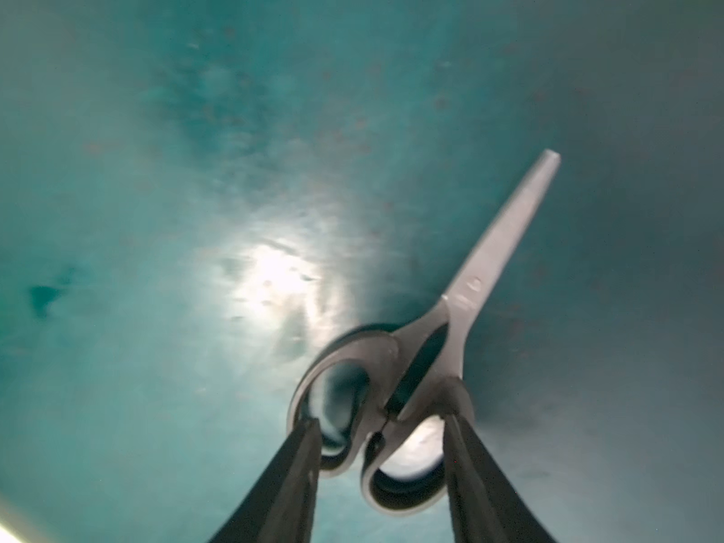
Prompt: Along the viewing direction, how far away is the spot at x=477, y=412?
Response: 10.2 centimetres

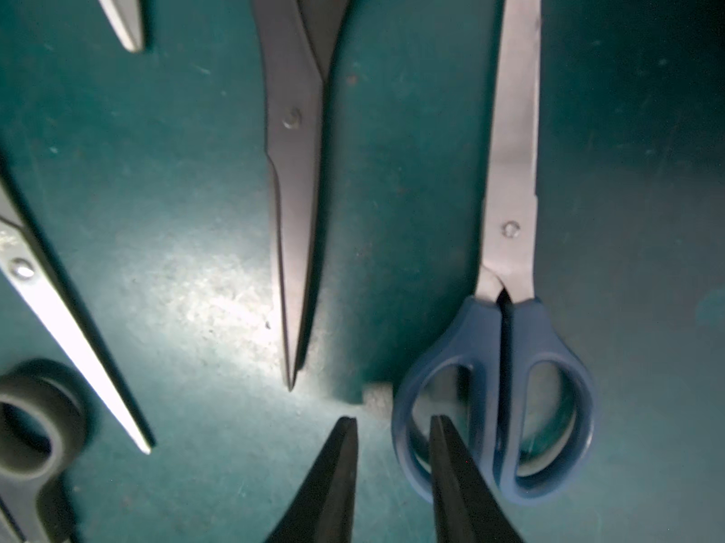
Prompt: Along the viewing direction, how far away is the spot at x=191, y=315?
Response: 10.3 centimetres

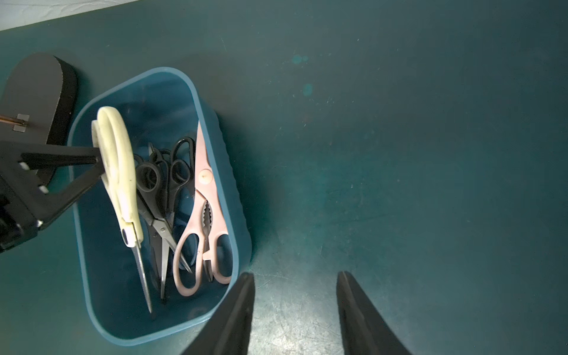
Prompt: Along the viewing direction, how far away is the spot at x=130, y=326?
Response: 19.2 centimetres

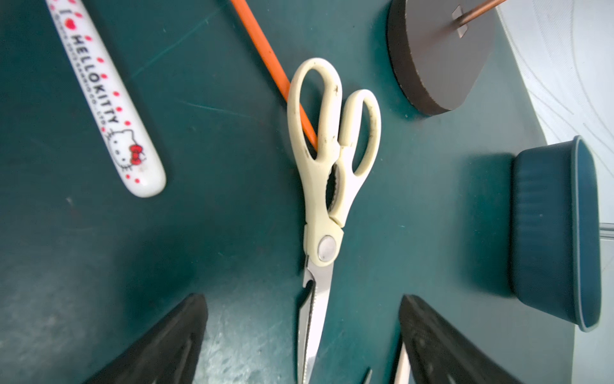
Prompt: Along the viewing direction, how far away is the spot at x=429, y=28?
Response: 19.1 centimetres

